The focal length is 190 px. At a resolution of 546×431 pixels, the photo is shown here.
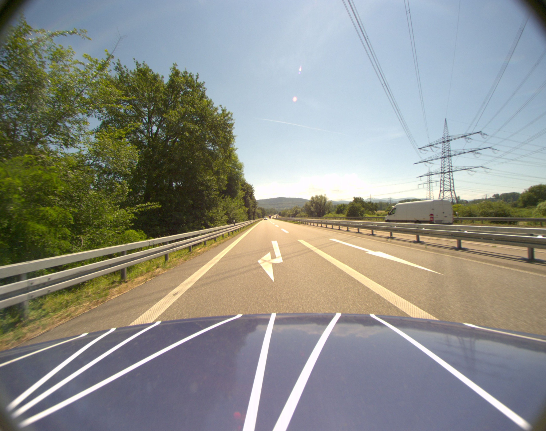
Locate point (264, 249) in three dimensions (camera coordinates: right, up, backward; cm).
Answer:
(-47, -160, -953)

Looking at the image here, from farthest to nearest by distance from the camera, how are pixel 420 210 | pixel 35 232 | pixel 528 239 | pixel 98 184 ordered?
1. pixel 420 210
2. pixel 98 184
3. pixel 528 239
4. pixel 35 232

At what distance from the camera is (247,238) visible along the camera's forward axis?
14991 mm

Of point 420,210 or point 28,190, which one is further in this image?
point 420,210

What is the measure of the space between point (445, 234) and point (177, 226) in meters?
16.1

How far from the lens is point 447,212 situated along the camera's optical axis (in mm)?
14977

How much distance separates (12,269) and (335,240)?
39.9 ft

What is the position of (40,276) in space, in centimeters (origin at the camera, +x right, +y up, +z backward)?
(-394, -100, -324)

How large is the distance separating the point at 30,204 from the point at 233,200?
27.7m

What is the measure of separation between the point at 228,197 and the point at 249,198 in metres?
31.7

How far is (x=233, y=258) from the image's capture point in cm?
770

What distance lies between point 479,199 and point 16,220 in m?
22.8

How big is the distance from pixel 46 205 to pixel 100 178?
245cm

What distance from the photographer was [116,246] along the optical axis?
7745 millimetres

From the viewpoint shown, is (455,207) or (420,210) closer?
(455,207)

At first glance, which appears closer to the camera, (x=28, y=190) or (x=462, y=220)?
(x=28, y=190)

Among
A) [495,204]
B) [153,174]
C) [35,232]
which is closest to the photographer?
[35,232]

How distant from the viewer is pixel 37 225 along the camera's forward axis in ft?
14.3

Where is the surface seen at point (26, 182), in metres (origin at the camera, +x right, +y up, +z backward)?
(-4.72, 0.68, -3.65)

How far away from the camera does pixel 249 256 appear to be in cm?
806

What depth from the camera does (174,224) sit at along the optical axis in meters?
15.5

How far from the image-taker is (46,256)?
4.59 m

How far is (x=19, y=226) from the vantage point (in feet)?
12.3
